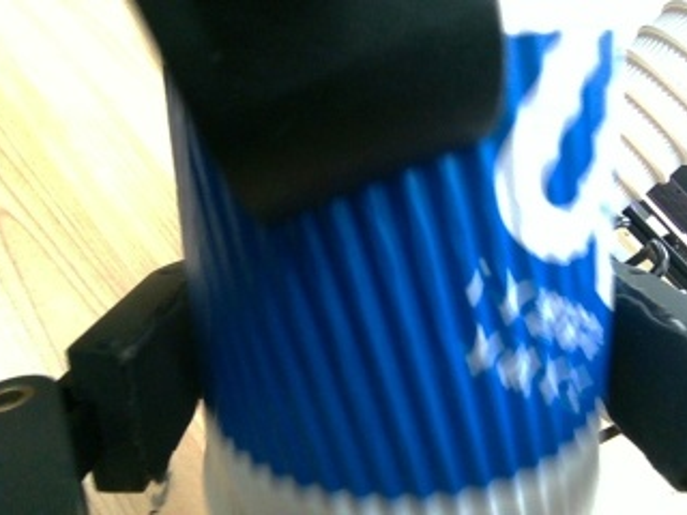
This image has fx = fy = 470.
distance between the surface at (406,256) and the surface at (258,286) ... 1.8 cm.
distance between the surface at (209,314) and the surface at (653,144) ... 27.3 cm.
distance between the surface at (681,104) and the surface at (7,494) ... 30.7 cm.
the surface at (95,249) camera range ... 16.9 cm.
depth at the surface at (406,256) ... 5.0 cm.
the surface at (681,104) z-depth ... 24.1 cm.
